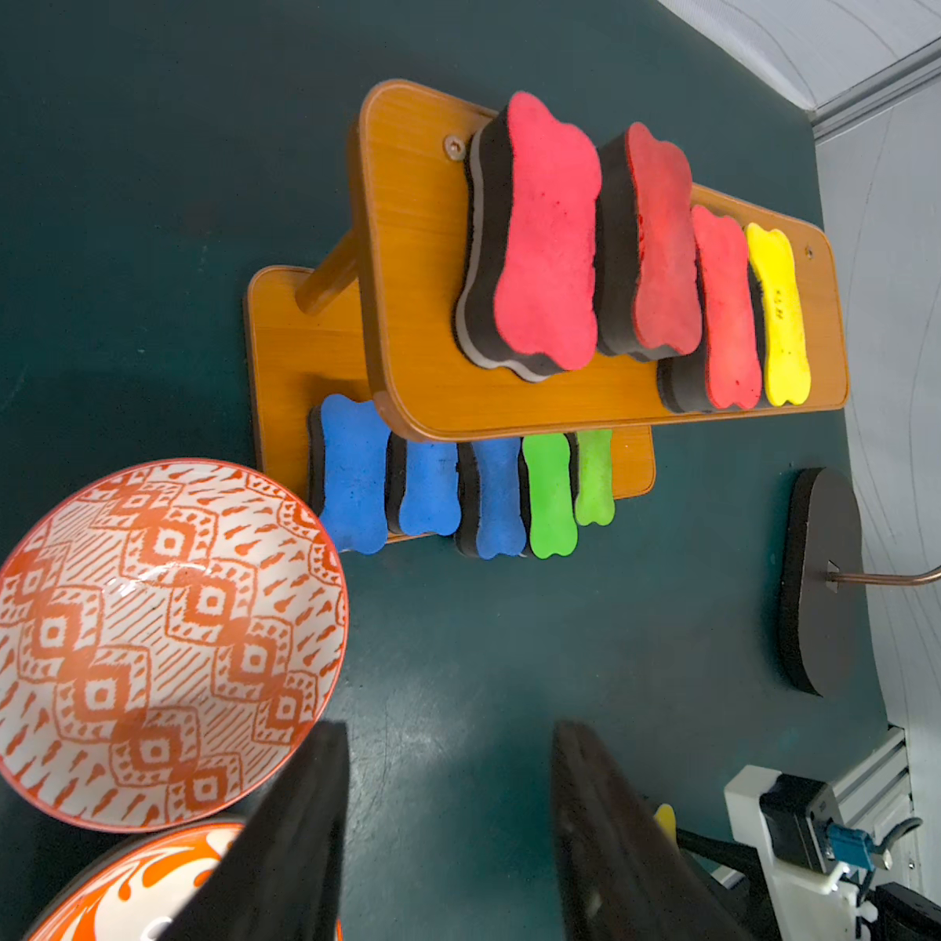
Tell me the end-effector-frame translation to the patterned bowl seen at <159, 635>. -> Left by 11.9cm / down by 7.0cm / forward by 9.9cm.
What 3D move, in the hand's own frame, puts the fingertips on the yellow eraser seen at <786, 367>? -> Right by 13.4cm / up by 2.3cm / forward by 14.0cm.
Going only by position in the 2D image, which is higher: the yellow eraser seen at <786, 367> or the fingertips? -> The yellow eraser seen at <786, 367>.
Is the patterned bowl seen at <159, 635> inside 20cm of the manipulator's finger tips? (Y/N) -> Y.
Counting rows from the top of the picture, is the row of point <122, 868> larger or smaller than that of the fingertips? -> Larger.
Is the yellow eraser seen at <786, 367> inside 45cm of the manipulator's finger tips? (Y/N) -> Y.
